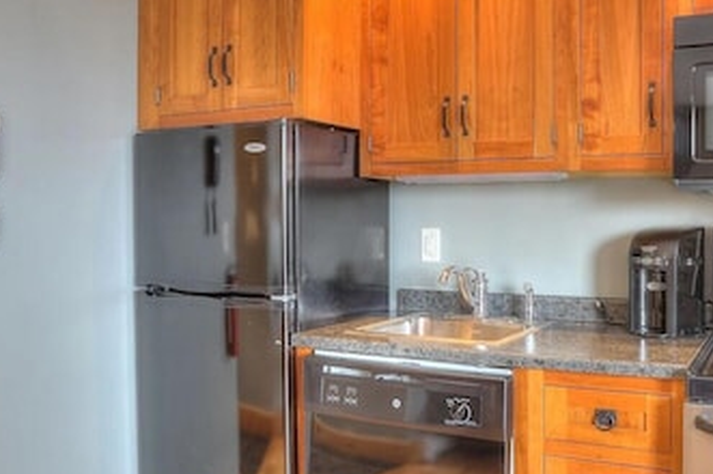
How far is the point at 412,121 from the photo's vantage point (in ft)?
7.54

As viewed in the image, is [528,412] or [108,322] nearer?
[528,412]

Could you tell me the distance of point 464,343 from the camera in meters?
1.90

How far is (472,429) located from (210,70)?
1.47 m

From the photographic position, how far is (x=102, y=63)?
7.99ft

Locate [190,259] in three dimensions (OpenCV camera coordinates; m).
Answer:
(-0.52, 0.07, 2.31)

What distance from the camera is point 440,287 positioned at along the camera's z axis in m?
2.55

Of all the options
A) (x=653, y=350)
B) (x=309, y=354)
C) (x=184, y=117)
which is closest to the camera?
(x=653, y=350)

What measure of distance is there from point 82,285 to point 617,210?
1770 millimetres

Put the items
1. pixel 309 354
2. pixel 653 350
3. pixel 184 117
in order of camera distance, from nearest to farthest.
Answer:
pixel 653 350 → pixel 309 354 → pixel 184 117

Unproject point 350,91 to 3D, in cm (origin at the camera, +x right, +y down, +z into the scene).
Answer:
(-1, -50, 235)

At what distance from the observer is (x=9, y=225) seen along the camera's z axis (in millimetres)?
2178

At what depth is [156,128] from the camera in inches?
99.6

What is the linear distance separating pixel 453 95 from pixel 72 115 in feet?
3.98

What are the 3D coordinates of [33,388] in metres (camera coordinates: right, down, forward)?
(-0.94, 0.45, 2.24)

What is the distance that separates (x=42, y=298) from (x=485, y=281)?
4.62 feet

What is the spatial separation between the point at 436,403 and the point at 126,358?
3.98ft

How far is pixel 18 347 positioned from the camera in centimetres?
220

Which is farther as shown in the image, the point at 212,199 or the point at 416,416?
the point at 212,199

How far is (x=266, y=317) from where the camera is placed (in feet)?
7.03

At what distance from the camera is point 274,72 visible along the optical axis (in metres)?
2.24

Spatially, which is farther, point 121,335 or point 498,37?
point 121,335

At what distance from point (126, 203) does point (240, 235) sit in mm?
546
